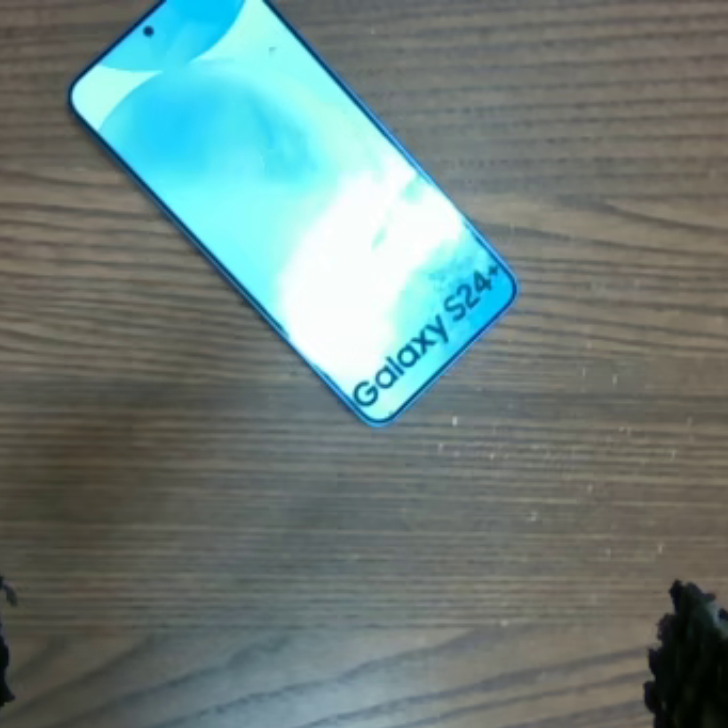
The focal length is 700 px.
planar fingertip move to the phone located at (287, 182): 1.8 cm to the left; 3.0 cm up.
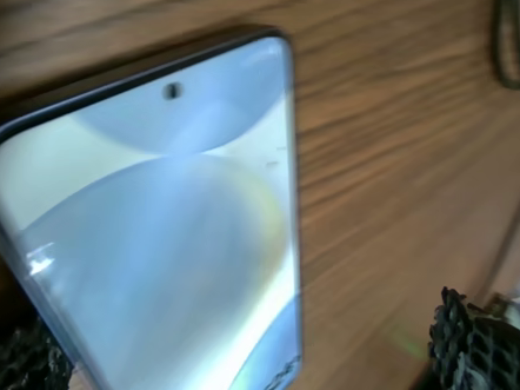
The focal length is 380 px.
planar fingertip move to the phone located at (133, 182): 2.6 cm to the left; 3.5 cm up.
